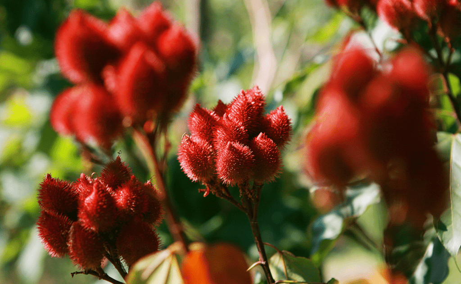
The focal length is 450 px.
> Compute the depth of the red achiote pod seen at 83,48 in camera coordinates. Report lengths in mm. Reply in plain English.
Along the camera's viewing axis, the red achiote pod seen at 83,48 is 252mm out.
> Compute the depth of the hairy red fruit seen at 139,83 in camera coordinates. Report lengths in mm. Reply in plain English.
Along the camera's viewing axis, the hairy red fruit seen at 139,83 is 236mm out.
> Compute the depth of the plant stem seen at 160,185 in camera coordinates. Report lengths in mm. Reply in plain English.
Along the camera's viewing axis, the plant stem seen at 160,185 is 243mm out.
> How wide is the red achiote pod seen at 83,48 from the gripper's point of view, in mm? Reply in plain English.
The width of the red achiote pod seen at 83,48 is 34mm.
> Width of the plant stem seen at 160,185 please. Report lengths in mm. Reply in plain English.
Edge to edge, the plant stem seen at 160,185 spans 5mm.
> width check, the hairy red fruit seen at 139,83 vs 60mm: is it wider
nope
